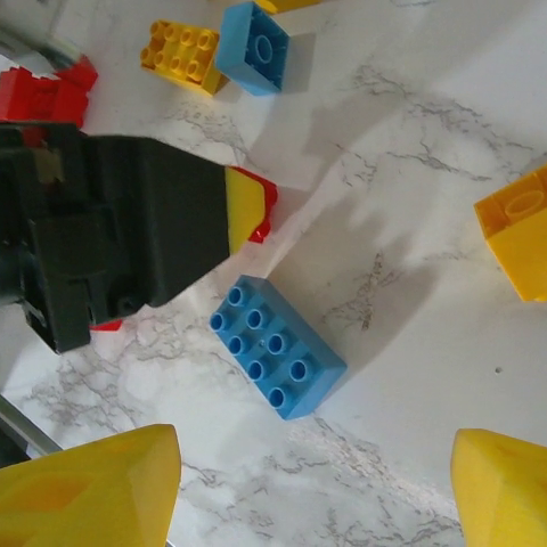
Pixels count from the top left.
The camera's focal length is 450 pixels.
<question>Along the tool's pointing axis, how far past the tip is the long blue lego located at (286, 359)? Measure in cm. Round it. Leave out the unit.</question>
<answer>9</answer>
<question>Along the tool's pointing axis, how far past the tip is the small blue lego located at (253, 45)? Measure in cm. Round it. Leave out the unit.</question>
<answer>18</answer>
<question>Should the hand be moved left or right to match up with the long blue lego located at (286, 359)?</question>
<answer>left</answer>
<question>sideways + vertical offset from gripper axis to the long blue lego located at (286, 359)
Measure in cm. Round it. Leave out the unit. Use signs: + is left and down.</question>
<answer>[+1, +4]</answer>
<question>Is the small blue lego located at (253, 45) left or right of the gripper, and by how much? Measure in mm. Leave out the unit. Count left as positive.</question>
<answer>+32</answer>
